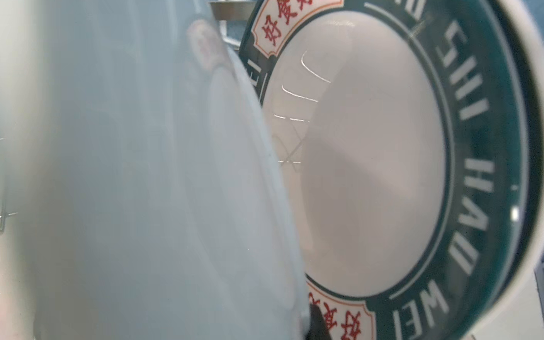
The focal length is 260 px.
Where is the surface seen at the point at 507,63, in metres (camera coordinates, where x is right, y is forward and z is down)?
(0.063, 0.065, -0.027)

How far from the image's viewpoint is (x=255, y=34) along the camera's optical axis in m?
0.17

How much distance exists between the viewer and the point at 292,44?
15.2 cm

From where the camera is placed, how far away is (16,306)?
0.625 feet

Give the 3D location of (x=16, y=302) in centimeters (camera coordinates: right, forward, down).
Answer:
(-17.4, 19.1, 8.4)

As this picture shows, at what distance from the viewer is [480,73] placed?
0.236ft

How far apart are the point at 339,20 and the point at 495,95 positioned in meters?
0.08

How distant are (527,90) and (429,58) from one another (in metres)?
0.03

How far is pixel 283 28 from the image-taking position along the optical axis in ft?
0.50

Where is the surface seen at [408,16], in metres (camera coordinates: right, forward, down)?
(0.051, 0.093, -0.053)

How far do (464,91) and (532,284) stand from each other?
303 millimetres

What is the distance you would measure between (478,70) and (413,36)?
2.9 centimetres

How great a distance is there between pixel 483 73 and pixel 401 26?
0.04 m

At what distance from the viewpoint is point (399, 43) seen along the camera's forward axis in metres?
0.10

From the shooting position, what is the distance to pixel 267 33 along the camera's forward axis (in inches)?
6.37

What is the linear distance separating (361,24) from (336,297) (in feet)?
0.41

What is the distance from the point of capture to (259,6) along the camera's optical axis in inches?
6.45

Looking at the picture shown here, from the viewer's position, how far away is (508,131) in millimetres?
68
